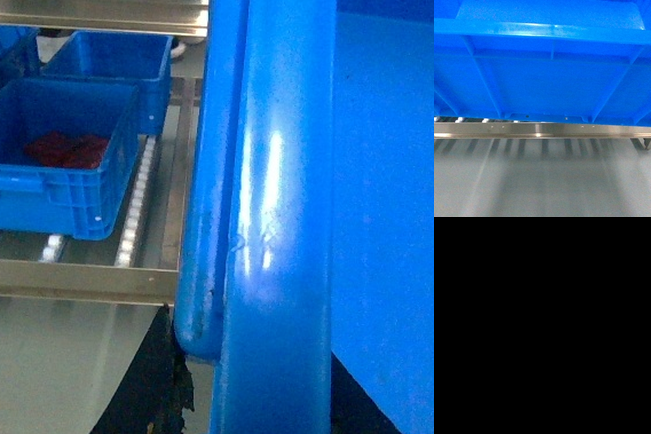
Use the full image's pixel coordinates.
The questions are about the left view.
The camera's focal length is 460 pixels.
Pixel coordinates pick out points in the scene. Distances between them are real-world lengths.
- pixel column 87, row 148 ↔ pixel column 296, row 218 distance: 1132 millimeters
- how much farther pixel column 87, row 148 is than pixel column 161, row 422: 1069 millimeters
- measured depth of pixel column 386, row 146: 257 millimeters
